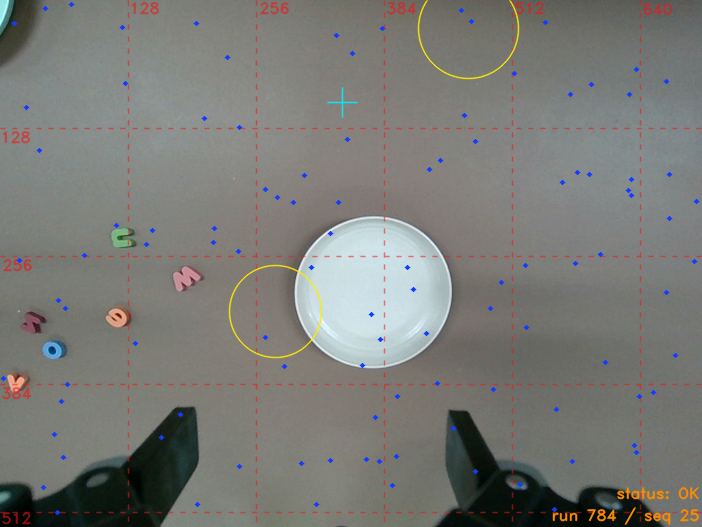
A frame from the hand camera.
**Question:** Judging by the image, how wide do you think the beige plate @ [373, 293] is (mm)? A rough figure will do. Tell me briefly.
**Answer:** The real-world width of the beige plate @ [373, 293] is close to 200 mm.

